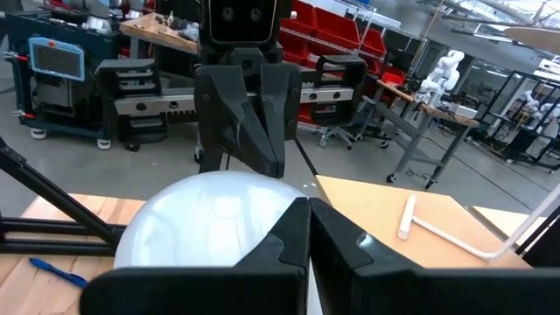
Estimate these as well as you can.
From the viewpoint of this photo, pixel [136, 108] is 0.2 meters away.
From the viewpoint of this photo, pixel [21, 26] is 1.7 meters away.
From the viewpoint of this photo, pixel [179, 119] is 0.2 meters away.
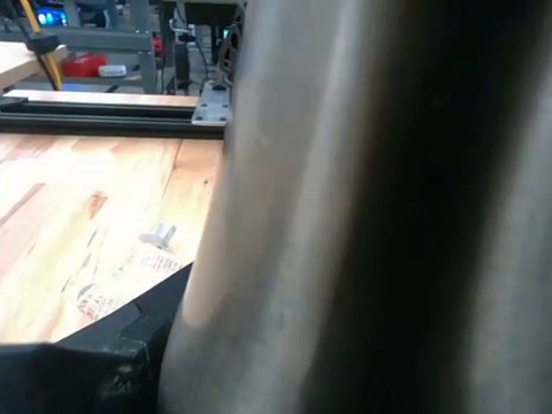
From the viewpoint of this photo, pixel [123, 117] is 0.4 meters away.
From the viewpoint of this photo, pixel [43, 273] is 0.2 meters away.
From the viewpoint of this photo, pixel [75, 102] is 0.4 meters away.
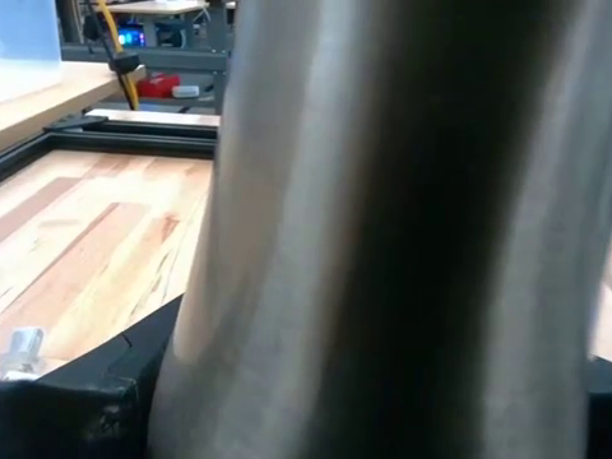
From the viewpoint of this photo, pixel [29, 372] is 0.2 meters away.
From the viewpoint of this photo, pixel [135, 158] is 0.5 meters away.
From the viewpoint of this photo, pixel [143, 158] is 0.5 meters away.
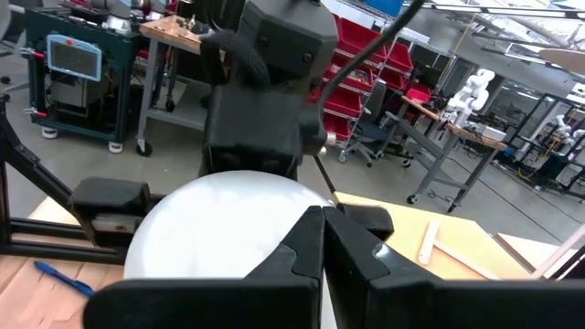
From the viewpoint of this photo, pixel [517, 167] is 5.5 meters away.
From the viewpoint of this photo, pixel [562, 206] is 5.0 meters away.
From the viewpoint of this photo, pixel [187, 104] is 2.6 meters away.
